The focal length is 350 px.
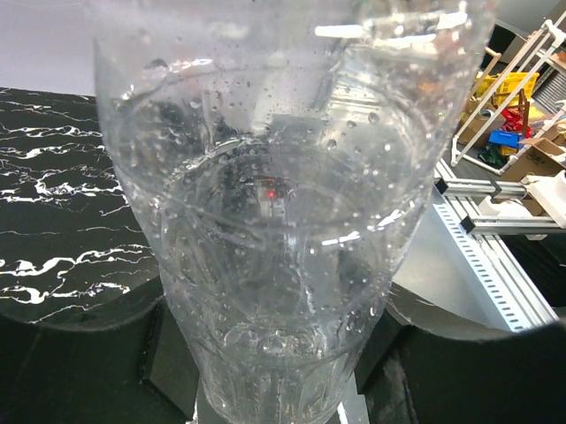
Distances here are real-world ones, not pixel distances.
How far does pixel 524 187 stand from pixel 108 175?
36.35 inches

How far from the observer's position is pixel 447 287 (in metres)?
0.605

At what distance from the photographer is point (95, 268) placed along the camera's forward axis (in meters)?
0.453

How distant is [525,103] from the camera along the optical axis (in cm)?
275.9

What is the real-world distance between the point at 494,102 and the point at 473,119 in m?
0.368

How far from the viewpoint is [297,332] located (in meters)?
0.064

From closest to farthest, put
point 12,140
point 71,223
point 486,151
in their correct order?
1. point 71,223
2. point 12,140
3. point 486,151

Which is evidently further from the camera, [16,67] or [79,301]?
[16,67]

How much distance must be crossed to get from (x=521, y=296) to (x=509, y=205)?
0.879ft

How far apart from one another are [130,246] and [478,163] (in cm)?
273.5

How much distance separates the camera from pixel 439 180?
2.559 feet

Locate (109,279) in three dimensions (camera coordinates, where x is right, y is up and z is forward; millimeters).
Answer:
(-229, -84, 448)

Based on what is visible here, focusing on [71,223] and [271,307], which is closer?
[271,307]

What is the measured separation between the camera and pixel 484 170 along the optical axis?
2.556 m

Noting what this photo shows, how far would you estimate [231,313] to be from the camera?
0.065 m

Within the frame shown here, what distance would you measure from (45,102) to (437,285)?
789 mm

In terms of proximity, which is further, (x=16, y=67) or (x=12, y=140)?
(x=16, y=67)

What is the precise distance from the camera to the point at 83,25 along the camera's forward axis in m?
0.627

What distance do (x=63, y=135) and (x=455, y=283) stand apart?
0.741m

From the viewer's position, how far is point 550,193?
79.8cm

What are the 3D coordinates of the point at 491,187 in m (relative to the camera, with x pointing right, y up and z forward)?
(0.487, 0.065, 0.803)

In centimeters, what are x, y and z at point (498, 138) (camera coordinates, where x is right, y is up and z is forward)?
(162.6, 58.6, 259.2)

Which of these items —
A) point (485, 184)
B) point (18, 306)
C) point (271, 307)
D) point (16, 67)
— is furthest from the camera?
point (485, 184)
